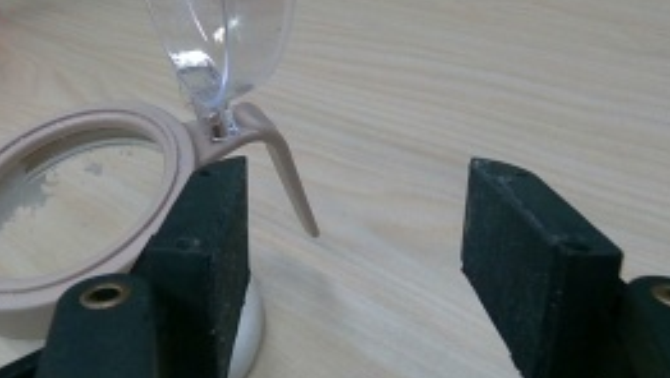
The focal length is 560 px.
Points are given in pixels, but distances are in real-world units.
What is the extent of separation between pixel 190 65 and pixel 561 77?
21.4cm

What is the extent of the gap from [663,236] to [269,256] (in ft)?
0.528

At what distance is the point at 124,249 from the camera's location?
0.435 feet

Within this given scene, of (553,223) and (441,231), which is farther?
(441,231)

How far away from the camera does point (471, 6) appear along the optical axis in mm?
358

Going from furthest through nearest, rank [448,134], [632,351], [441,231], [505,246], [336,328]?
1. [448,134]
2. [441,231]
3. [336,328]
4. [505,246]
5. [632,351]

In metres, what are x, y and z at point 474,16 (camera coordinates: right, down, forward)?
(0.087, -0.109, 0.348)

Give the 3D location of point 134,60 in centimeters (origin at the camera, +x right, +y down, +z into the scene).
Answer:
(-13.7, -8.8, 37.0)

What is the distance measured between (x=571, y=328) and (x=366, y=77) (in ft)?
0.856

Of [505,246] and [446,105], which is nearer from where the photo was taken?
[505,246]

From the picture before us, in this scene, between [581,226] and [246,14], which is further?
[246,14]

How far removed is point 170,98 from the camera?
33.4 cm

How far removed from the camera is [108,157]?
0.191 meters

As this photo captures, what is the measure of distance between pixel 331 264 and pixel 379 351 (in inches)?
1.74

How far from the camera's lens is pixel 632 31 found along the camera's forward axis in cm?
31.8

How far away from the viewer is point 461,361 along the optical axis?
0.667 ft

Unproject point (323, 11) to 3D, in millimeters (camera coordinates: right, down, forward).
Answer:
(-8, -123, 378)

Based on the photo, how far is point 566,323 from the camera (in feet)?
0.245

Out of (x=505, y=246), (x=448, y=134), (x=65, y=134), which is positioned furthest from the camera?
(x=448, y=134)

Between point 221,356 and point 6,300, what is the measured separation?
8.8cm

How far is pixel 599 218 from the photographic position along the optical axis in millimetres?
236

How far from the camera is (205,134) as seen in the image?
6.62 inches

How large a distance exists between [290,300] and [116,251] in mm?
107
